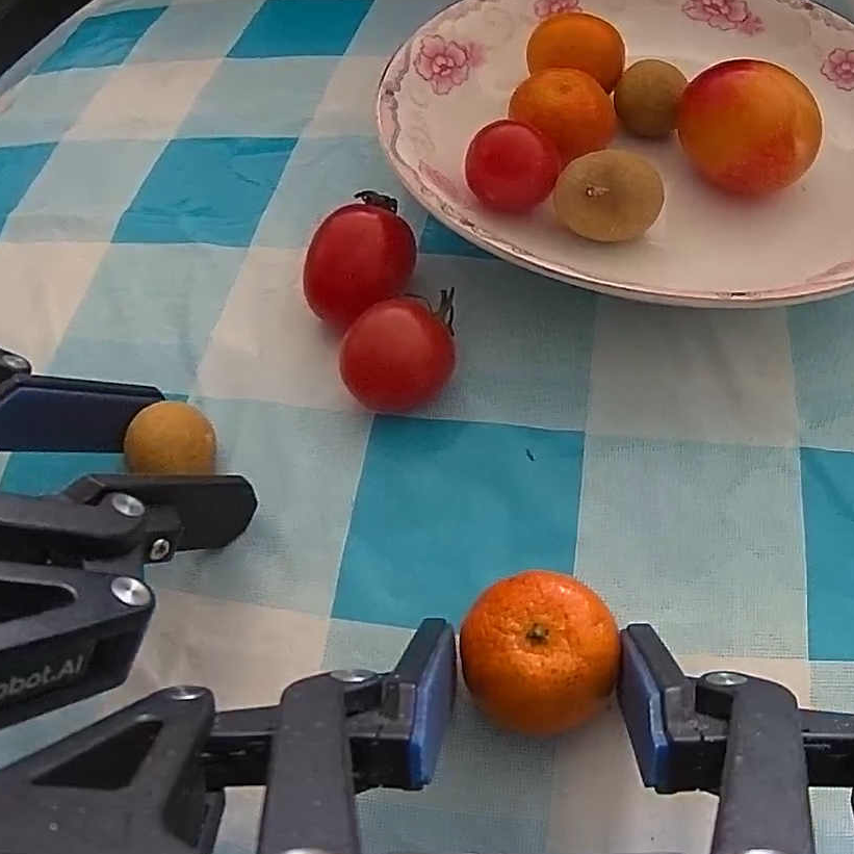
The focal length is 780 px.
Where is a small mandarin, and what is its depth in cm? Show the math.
Location: (540, 651)
Edges: (535, 570), (546, 735)
Apparent size = sqrt((546 - 535)^2 + (735 - 570)^2) = 165 px
Real size ≈ 3.0 cm
Depth = focal length * real size / apparent size = 780 * 3.0 / 165 = 14.2 cm
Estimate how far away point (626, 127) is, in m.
0.237
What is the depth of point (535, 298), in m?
0.219
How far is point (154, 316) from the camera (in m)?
0.217
